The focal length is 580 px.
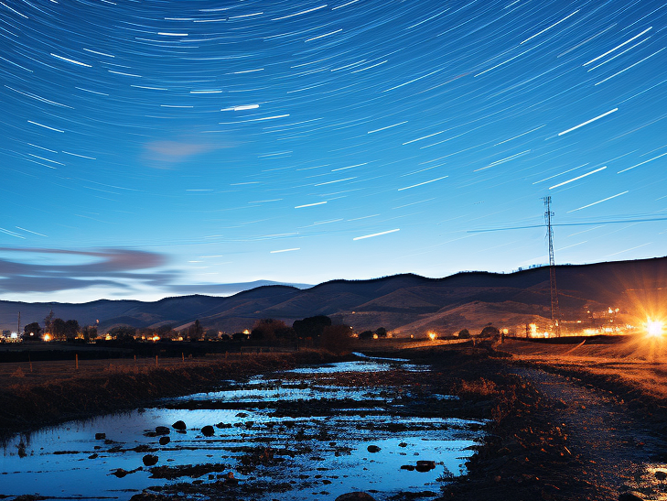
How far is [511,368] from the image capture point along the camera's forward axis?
64.3 m

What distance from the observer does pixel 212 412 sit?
103ft

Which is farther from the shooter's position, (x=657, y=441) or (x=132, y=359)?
(x=132, y=359)

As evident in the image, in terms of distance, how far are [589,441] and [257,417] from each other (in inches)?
614

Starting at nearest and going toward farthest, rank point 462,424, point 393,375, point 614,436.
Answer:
1. point 614,436
2. point 462,424
3. point 393,375

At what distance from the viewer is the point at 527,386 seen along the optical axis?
4015cm

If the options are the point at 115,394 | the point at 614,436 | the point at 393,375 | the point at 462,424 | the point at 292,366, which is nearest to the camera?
the point at 614,436

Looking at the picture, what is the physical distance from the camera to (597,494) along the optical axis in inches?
507

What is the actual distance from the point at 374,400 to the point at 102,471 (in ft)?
76.2

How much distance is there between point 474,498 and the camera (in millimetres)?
13072

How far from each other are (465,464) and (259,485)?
21.7 feet

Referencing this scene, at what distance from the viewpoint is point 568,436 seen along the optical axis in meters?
20.9

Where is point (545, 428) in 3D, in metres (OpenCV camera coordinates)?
(7.88, 6.76, 22.66)

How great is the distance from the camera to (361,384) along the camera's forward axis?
49.8 m

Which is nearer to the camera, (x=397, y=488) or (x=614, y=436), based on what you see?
(x=397, y=488)

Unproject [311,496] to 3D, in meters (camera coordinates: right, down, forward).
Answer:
(-0.59, 5.94, 13.74)

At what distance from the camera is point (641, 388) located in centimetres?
3335

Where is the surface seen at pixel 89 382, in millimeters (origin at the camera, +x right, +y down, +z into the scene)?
(-15226, 8218, 34132)

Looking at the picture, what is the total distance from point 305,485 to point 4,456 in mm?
10544

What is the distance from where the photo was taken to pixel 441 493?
1419 cm

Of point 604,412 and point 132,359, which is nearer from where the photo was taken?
point 604,412

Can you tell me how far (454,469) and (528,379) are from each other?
111ft

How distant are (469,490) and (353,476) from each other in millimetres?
3398
